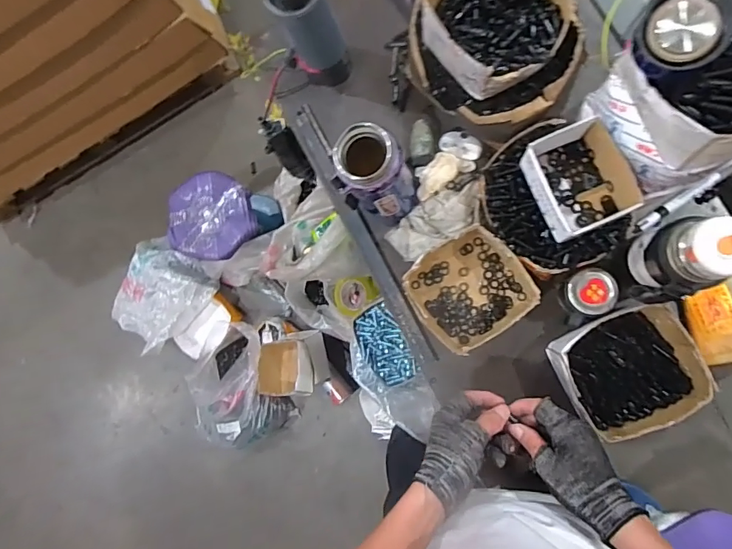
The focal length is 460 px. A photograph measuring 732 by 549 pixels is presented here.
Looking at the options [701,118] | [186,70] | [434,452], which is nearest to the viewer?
[701,118]

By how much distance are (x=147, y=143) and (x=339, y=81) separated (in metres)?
1.035

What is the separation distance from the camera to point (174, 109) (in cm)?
147.5

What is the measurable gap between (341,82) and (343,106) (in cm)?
3.9

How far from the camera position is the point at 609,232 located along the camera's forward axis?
559mm

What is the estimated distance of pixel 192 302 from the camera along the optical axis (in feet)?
4.448

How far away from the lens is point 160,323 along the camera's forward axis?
1391 mm

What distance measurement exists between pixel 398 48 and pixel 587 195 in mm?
370

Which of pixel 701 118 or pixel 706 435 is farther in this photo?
pixel 706 435

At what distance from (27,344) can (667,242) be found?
1819 mm

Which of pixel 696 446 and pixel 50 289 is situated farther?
pixel 50 289

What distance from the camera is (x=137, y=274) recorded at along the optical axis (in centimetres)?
139.8

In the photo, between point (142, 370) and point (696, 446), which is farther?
point (142, 370)

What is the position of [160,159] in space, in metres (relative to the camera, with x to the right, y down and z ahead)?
(-0.677, -0.381, 1.534)

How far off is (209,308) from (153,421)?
0.407 m

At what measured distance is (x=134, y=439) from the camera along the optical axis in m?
1.499

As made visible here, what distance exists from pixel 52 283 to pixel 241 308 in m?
0.694

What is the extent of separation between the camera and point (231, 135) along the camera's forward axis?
4.974 ft

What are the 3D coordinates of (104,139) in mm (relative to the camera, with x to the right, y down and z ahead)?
(-827, -428, 1479)

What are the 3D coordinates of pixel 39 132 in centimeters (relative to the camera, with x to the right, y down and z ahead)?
(-96.3, -42.0, 138.3)

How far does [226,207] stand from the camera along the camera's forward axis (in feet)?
3.774

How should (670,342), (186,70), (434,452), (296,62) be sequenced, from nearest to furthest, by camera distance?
(434,452)
(670,342)
(296,62)
(186,70)

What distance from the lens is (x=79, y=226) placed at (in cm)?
156.0
